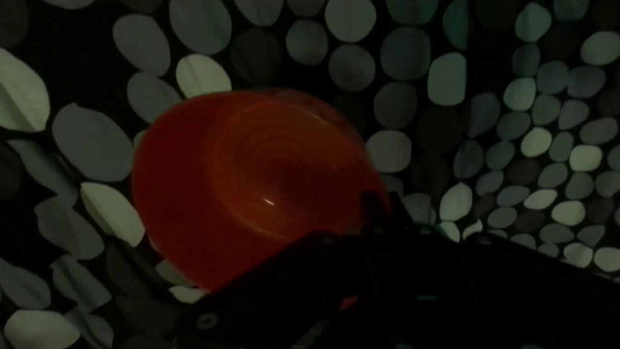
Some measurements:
Say the depth of the point at (575,20). Roughly 28.0 centimeters from the viewpoint.
Say the depth of the point at (526,118). Roughly 31.2 centimeters from the viewpoint.
Say the depth of the point at (40,320). Roughly 47.7 centimeters from the viewpoint.
